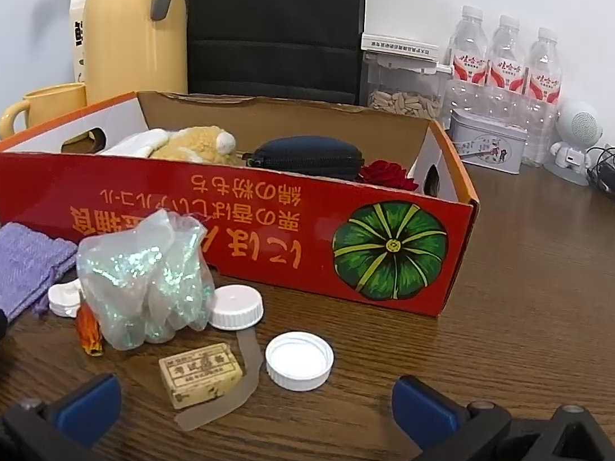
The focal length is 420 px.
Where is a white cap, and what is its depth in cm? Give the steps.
Pixel: (299, 359)
Opposite edges: (266, 361), (333, 361)
Size in pixels = 333 - 266 = 67 px
Actual size ≈ 2.9 cm
Depth = focal length * actual size / size in pixels = 420 * 2.9 / 67 = 18.2 cm
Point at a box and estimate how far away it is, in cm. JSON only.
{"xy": [348, 240], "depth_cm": 20.7}
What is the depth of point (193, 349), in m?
0.179
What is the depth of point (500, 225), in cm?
33.5
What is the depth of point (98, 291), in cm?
16.2
